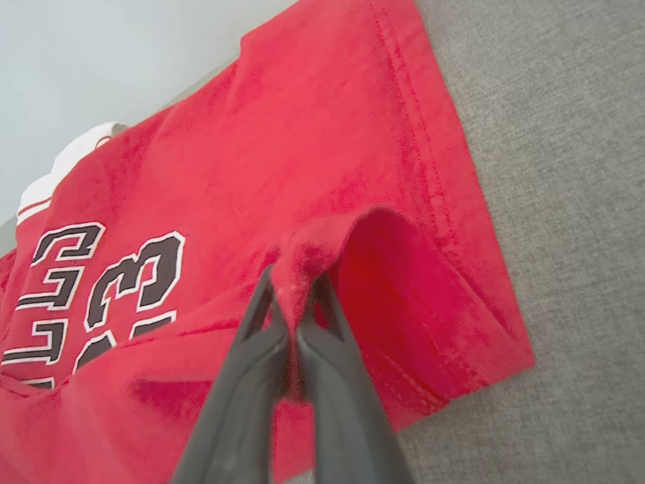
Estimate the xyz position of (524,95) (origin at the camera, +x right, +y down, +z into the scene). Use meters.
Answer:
(0.066, -0.048, 0.145)

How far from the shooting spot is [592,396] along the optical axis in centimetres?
9.8

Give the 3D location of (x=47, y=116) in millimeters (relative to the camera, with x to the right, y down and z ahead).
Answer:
(-341, -155, 525)

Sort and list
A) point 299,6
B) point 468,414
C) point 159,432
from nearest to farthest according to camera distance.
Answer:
point 468,414, point 159,432, point 299,6

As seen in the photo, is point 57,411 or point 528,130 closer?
point 528,130

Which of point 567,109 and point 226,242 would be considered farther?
point 226,242

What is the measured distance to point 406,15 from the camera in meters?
0.188

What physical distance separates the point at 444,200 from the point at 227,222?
0.101m

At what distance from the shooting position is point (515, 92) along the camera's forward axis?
147 millimetres

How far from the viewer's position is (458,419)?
4.38 inches

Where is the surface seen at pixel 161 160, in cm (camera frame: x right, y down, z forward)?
(-9.6, -4.9, 25.8)

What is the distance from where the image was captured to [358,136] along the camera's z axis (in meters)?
0.174

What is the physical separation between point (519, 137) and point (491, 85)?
0.027 m

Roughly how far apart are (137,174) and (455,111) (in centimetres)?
19.6

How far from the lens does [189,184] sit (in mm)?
231

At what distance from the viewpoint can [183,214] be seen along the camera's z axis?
0.221 m

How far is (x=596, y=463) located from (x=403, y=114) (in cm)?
12.5

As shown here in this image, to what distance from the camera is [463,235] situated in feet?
0.427

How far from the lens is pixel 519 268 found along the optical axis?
0.119m

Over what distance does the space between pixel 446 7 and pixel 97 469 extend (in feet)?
0.780

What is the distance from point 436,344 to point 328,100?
0.123 metres

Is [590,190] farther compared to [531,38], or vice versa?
[531,38]

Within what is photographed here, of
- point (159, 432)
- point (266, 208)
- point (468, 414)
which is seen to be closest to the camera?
point (468, 414)
